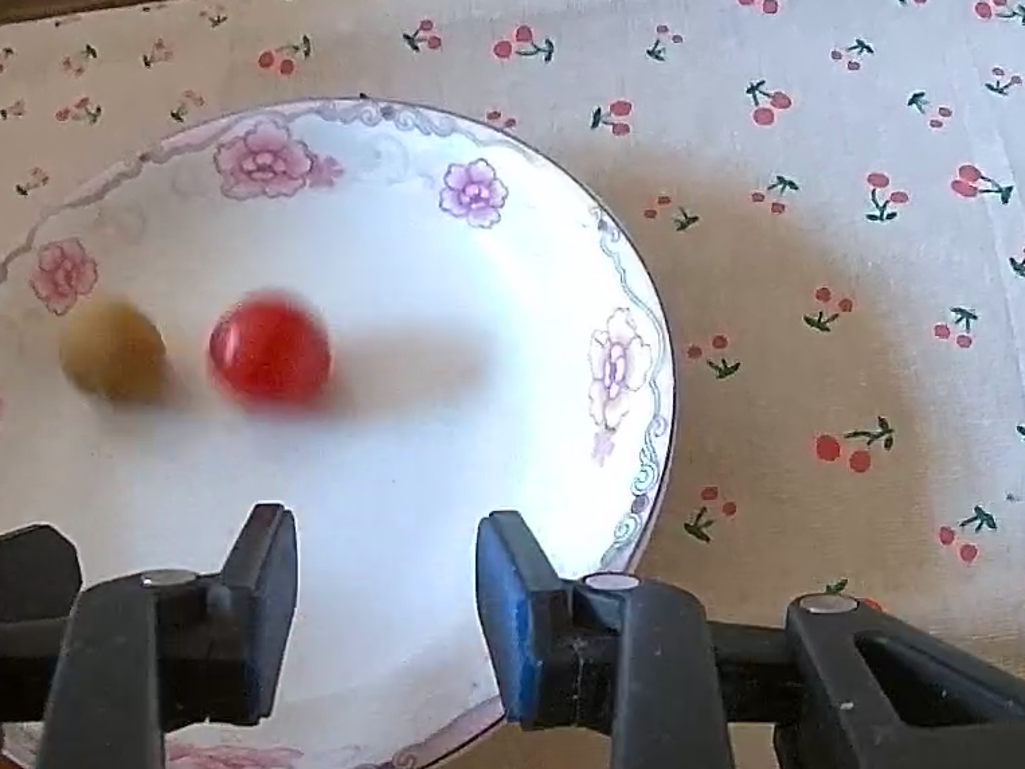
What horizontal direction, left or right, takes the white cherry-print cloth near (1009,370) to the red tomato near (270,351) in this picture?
Left
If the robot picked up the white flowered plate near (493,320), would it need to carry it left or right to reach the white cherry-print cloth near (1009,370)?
Right
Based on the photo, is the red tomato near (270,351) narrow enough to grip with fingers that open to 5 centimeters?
Yes
